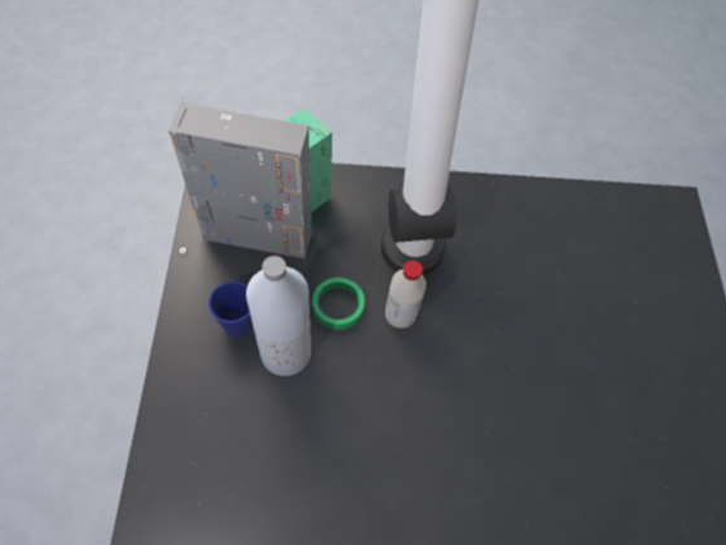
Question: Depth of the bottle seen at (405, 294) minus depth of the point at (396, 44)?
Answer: About -137.3 centimeters.

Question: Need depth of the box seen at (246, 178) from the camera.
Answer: About 98.4 centimeters.

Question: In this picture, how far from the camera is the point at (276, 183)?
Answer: About 98.1 centimeters.

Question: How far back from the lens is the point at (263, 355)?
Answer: About 101.1 centimeters.

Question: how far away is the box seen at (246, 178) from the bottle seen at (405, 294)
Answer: About 31.9 centimeters.

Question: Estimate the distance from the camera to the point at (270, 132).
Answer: About 92.5 centimeters.

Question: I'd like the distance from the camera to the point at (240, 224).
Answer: About 111.0 centimeters.

